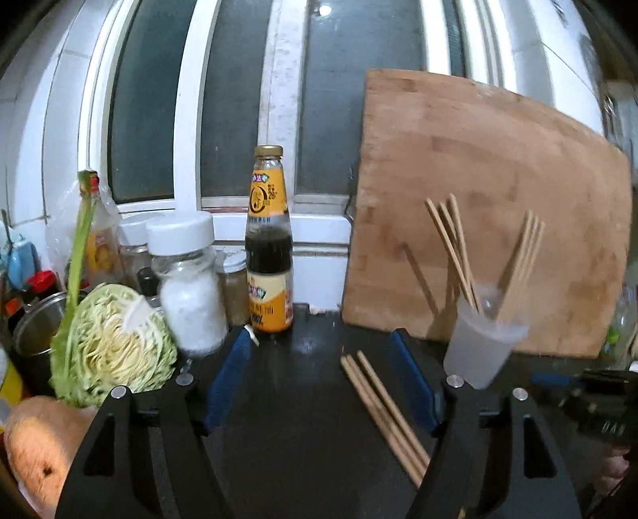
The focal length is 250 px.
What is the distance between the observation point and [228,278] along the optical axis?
300mm

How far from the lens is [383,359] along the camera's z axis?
29.0cm

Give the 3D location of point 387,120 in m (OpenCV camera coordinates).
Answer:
(0.093, -0.189, 0.287)

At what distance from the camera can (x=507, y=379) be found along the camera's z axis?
22.9 cm

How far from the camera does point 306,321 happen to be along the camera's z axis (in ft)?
1.20

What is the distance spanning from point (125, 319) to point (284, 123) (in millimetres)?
328

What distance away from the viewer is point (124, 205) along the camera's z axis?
13.76 inches

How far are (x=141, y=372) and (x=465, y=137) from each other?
18.99 inches

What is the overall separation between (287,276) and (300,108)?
0.869ft

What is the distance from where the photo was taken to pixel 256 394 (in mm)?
231

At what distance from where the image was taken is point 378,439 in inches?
7.16

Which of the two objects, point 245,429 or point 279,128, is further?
point 279,128

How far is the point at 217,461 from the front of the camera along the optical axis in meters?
0.15

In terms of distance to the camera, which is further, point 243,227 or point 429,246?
point 243,227

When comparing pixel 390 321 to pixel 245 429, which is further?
pixel 390 321

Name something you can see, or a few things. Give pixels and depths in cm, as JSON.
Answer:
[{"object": "dark sauce bottle", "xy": [269, 247], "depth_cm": 27.4}, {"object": "white-capped salt jar", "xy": [188, 287], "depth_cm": 23.1}, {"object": "large wooden cutting board", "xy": [491, 191], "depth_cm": 25.7}, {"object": "dark countertop", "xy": [303, 399], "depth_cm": 23.0}, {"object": "translucent plastic cup", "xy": [479, 343], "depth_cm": 20.9}, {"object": "halved cabbage", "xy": [118, 343], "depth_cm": 18.7}]

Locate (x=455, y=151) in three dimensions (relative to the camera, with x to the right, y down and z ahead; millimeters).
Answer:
(179, -143, 265)

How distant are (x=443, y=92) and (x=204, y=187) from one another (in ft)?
1.25
